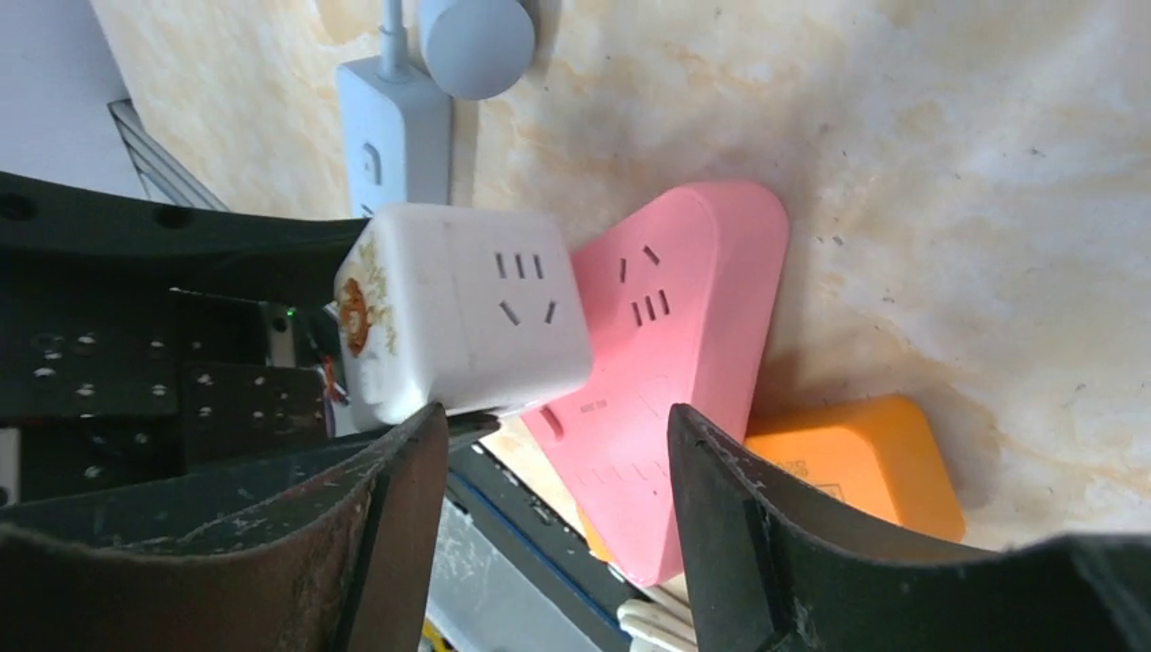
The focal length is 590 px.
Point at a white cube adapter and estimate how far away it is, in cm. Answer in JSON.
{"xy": [466, 338], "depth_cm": 14.7}
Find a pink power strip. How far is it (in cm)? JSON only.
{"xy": [677, 275], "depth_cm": 16.2}
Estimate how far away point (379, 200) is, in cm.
26.7
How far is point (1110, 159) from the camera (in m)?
0.120
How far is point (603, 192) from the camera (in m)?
0.214
